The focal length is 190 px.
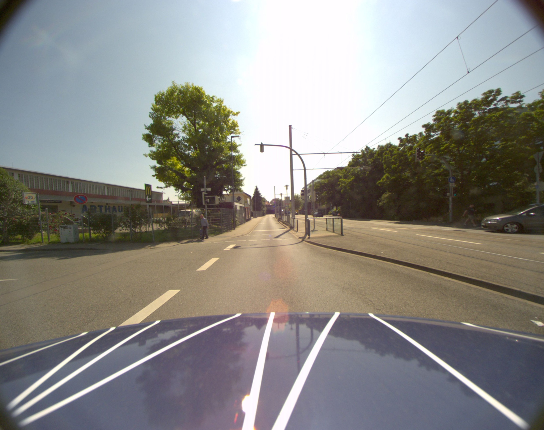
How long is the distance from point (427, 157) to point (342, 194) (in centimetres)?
2289

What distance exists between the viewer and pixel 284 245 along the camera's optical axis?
9.84 meters

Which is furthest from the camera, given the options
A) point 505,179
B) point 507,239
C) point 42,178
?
point 42,178

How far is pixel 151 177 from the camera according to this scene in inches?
775

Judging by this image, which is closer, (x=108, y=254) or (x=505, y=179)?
(x=108, y=254)

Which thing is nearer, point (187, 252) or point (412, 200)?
point (187, 252)

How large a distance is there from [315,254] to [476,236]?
29.6 ft

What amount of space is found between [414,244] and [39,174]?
4327cm

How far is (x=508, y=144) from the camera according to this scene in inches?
689

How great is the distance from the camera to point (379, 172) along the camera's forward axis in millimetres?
36117

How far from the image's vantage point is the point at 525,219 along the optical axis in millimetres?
10122

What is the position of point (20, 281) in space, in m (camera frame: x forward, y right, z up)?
(5.55, -7.34, -1.87)

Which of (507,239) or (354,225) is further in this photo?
(354,225)

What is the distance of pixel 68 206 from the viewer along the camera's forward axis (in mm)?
30191

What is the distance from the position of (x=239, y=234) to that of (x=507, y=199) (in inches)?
888

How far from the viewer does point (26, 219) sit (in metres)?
12.4

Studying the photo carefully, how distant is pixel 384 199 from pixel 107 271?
3011cm

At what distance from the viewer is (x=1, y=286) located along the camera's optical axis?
5.17m

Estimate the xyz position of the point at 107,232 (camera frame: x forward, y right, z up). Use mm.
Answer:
(12363, -10739, -1007)

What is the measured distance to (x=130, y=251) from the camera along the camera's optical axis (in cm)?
1013

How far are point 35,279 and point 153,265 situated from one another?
307 centimetres

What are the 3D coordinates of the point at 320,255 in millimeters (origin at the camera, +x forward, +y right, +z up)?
(7314, 1810, -1479)

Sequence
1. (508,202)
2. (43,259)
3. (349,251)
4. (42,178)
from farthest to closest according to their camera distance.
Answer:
(42,178), (508,202), (43,259), (349,251)
